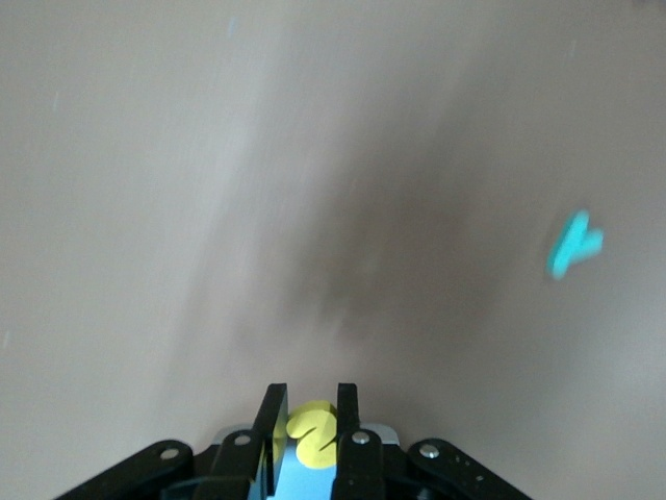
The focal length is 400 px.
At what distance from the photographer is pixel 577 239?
231mm

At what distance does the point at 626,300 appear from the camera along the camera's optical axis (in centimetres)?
24.7

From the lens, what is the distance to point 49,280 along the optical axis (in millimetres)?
226

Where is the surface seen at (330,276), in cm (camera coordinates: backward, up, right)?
(-23.5, -1.3, -0.3)

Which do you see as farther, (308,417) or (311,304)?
(311,304)

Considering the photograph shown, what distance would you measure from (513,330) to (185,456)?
8.07 inches

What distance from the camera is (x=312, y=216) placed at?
0.742 feet

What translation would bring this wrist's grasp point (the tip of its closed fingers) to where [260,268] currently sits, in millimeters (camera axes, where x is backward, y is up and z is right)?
(-67, 54, -33)

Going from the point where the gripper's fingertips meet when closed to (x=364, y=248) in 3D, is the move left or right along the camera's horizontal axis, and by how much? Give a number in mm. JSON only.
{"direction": "right", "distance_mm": 27}

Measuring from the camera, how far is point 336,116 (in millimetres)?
215

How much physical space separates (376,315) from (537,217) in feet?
0.360

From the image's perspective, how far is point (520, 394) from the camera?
25.8 centimetres

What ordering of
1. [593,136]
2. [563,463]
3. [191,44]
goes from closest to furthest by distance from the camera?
[191,44], [593,136], [563,463]

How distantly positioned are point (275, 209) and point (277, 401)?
111mm

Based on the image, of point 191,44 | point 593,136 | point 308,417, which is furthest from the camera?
point 593,136

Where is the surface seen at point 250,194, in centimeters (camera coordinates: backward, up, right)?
(-22.2, 3.3, -4.7)

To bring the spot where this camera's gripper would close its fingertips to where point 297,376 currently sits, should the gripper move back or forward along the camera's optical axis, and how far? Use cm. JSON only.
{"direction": "forward", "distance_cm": 8.3}

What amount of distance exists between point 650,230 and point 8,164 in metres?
0.363

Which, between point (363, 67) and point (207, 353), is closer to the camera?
point (363, 67)

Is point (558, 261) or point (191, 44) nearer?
point (191, 44)

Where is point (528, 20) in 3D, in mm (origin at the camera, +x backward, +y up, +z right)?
(-209, 123, 100)

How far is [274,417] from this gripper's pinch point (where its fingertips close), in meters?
0.032

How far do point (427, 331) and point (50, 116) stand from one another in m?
0.239

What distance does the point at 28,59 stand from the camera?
201mm

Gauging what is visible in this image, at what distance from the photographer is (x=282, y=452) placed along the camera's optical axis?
149 mm

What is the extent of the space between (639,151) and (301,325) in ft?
0.717

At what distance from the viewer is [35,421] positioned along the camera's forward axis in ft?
0.803
